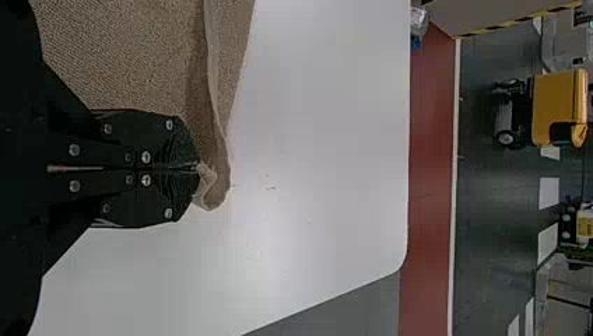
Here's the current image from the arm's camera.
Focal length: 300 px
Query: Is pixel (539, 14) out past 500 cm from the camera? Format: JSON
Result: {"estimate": false}
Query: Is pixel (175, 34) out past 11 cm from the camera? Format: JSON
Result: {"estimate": true}
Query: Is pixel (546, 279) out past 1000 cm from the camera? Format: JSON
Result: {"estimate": false}
